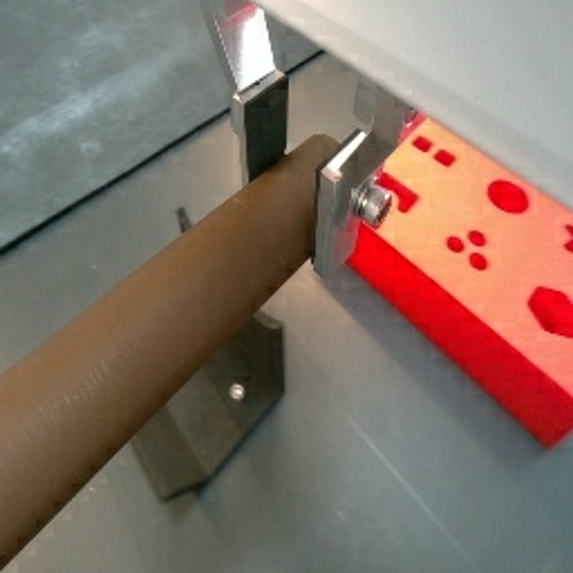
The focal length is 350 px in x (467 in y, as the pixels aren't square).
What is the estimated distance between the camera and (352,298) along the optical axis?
1.071 feet

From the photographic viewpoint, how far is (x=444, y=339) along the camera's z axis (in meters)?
0.288

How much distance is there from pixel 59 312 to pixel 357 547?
300 millimetres

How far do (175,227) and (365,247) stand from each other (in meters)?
0.202

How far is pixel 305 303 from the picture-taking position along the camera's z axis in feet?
1.066

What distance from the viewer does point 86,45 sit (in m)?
0.401

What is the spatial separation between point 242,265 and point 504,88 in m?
0.090

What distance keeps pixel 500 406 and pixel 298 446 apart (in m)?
0.161

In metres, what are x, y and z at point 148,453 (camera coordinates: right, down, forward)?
(-0.086, 0.082, 0.228)

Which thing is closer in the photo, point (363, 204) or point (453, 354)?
point (363, 204)

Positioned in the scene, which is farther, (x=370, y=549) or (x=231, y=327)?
(x=370, y=549)

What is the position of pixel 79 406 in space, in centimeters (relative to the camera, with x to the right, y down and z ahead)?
(-5.9, 2.6, 10.1)

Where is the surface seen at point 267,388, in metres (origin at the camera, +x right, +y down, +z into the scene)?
(-0.010, 0.061, 0.279)

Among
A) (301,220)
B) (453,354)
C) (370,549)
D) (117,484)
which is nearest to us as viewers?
(301,220)

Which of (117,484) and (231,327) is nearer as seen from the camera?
(231,327)

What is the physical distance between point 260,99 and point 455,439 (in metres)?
0.234

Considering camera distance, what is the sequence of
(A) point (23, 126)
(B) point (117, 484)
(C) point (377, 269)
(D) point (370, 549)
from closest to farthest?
(D) point (370, 549) → (B) point (117, 484) → (C) point (377, 269) → (A) point (23, 126)

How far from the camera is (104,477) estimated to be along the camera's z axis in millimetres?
256

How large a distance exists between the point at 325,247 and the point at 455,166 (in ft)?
0.855

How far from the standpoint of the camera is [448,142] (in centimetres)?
35.3

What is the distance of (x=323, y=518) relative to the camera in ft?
0.785

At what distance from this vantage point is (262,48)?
13.9cm

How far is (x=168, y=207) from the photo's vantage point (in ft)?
1.290
